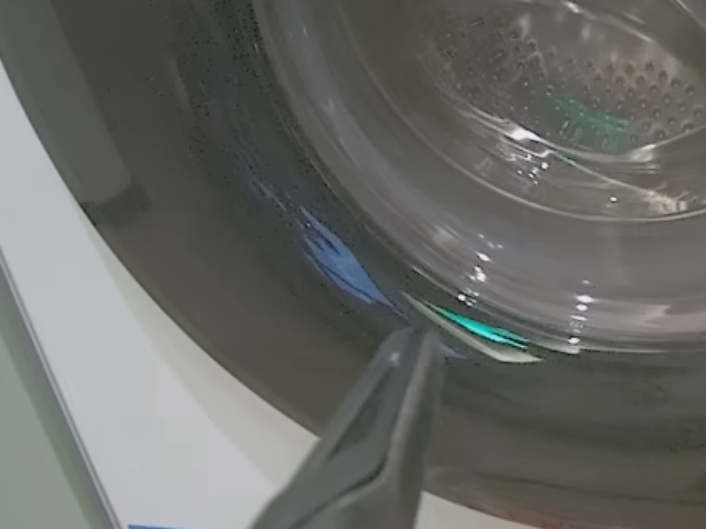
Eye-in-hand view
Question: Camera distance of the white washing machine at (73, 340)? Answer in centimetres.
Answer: Approximately 48.3 centimetres.

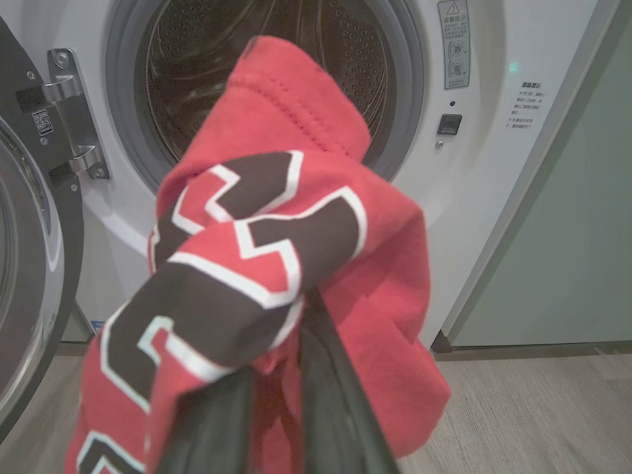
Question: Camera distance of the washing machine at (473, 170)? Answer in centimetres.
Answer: Approximately 39.1 centimetres.

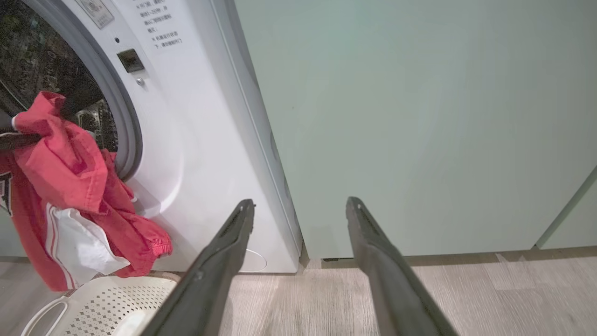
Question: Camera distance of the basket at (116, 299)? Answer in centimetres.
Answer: Approximately 49.3 centimetres.

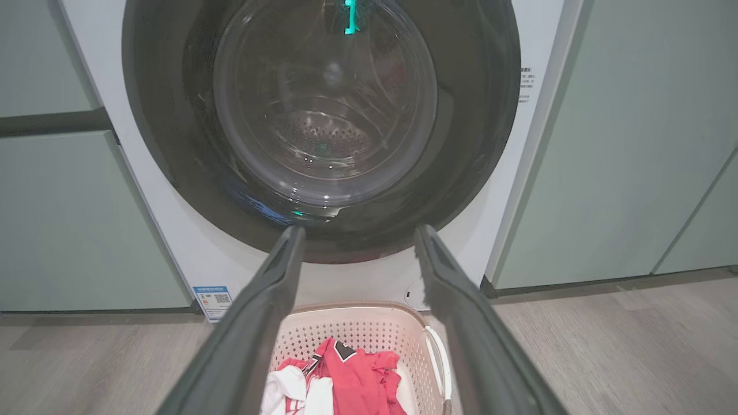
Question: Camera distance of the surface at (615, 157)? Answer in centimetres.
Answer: Approximately 47.4 centimetres.

